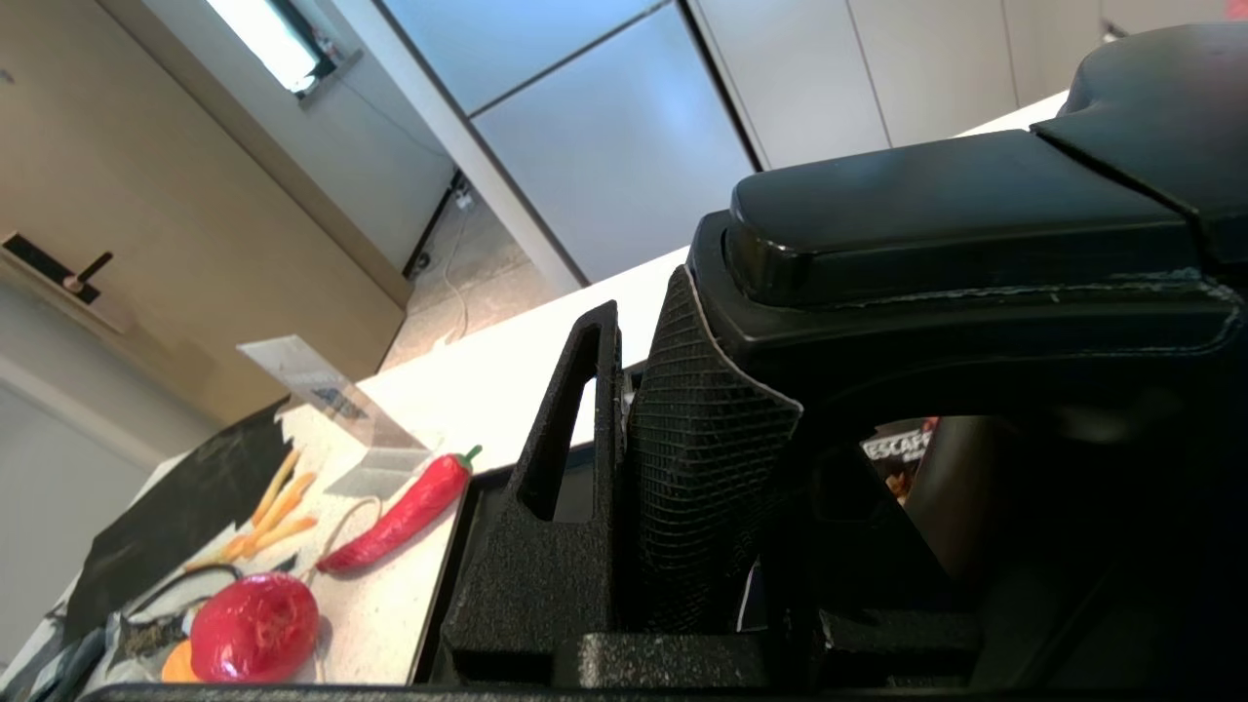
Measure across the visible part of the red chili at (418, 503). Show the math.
True span ≈ 13.8 cm
Opposite edges: (340, 573), (463, 464)
Span in the image = √((463 − 340)² + (573 − 464)²) = 164 px
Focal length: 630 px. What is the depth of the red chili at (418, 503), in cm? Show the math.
Depth = focal length × true span / span in the image = 630 × 13.8 / 164 = 53.0 cm
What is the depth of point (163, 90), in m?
2.33
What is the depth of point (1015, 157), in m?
0.07
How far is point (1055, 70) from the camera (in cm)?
154.9
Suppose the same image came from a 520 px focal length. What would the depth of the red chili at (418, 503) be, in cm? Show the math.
Depth = focal length × true span / span in the image = 520 × 13.8 / 164 = 43.8 cm
